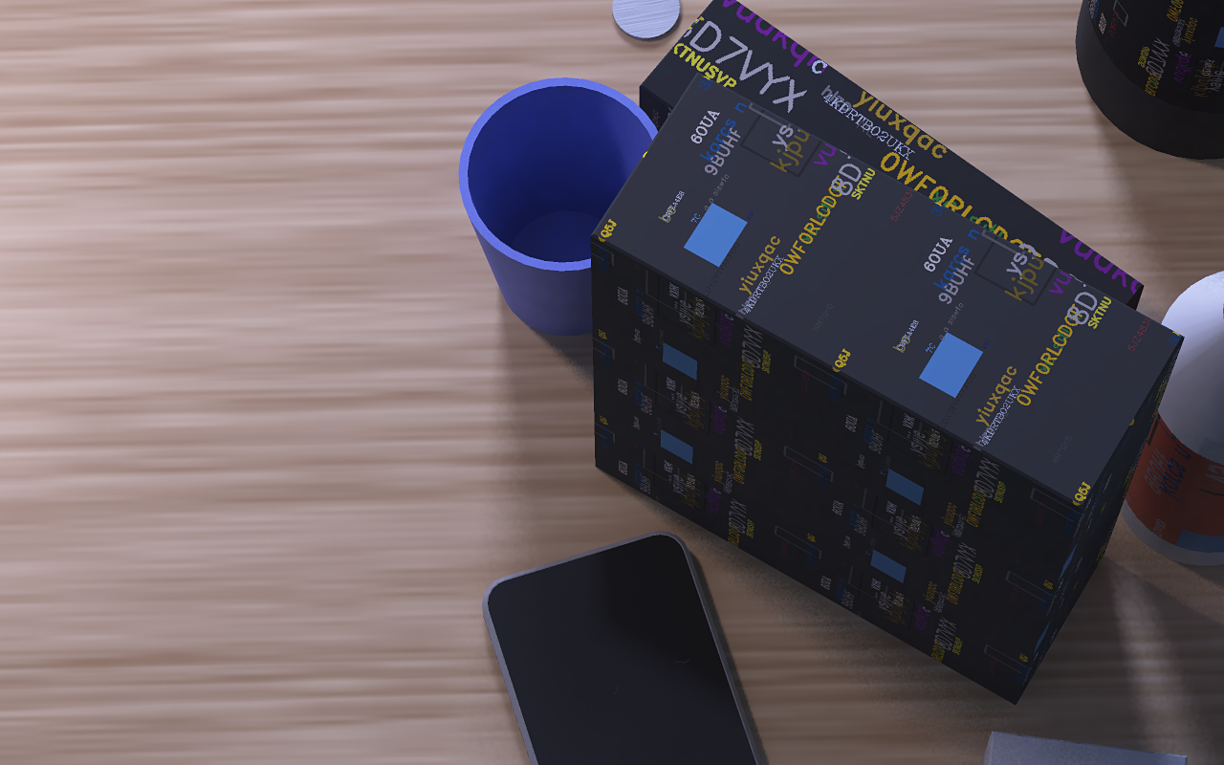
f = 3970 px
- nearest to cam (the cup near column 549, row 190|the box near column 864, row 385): the box
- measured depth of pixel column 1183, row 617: 135 centimeters
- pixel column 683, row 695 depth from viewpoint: 133 centimeters
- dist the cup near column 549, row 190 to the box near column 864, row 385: 26 centimeters
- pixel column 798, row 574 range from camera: 134 centimeters
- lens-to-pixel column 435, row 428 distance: 137 centimeters
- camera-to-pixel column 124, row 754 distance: 133 centimeters
